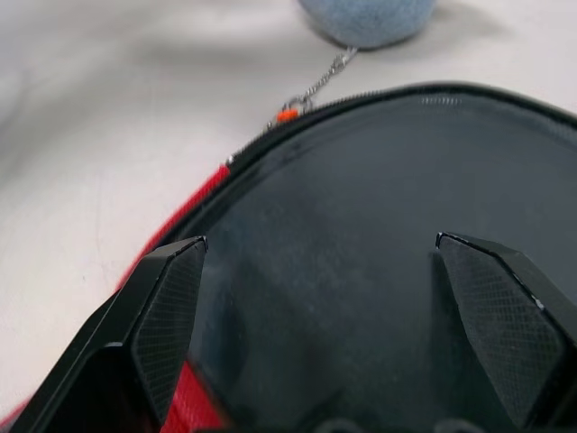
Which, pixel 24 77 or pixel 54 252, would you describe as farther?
pixel 24 77

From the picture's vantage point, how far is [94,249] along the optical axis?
0.505 feet

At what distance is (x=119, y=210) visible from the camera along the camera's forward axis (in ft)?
0.541

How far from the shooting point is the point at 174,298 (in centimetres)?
7.7

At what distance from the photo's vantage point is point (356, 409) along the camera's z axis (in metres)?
0.090

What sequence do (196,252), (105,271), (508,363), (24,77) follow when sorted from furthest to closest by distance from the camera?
(24,77)
(105,271)
(196,252)
(508,363)

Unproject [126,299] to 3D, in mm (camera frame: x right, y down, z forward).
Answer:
(-30, 16, 67)

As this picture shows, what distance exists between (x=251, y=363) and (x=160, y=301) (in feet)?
0.136

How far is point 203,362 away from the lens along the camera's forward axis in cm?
9.9

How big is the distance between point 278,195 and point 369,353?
0.062 meters

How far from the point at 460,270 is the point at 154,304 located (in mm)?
75

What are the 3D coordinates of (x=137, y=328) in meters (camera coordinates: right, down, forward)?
(-0.025, 0.019, 0.061)

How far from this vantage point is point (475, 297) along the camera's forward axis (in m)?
0.084

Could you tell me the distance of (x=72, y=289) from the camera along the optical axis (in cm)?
14.3

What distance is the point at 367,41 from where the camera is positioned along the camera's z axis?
8.08 inches

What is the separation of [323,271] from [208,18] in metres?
0.221

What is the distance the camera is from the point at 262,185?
135 millimetres

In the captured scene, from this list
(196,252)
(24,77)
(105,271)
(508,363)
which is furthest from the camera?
(24,77)

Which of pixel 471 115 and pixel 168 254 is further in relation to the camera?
pixel 471 115

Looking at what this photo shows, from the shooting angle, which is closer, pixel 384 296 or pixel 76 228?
pixel 384 296

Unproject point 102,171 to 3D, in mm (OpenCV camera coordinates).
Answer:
(-93, -23, 182)

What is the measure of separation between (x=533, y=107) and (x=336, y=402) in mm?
145

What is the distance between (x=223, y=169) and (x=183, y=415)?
0.085 meters
